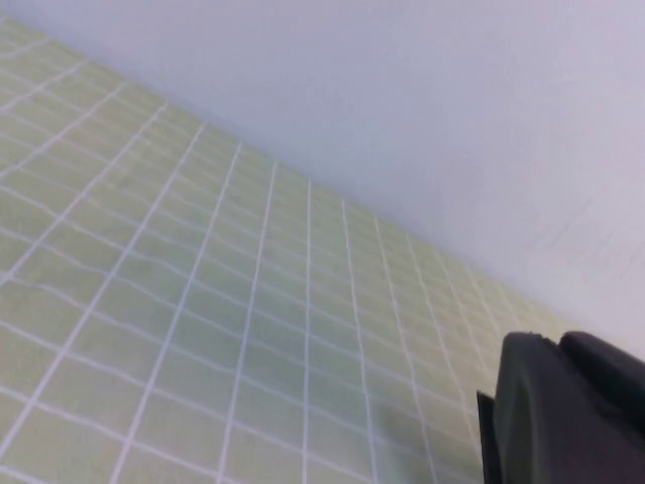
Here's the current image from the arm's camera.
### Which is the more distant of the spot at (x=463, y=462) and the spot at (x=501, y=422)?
It's the spot at (x=463, y=462).

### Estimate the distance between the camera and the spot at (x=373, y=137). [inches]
Maybe 28 inches.

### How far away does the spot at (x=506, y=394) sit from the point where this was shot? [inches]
I'd say 4 inches.

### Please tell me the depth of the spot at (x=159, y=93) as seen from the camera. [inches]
Roughly 28 inches from the viewpoint.

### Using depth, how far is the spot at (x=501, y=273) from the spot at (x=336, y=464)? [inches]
That's roughly 20 inches.

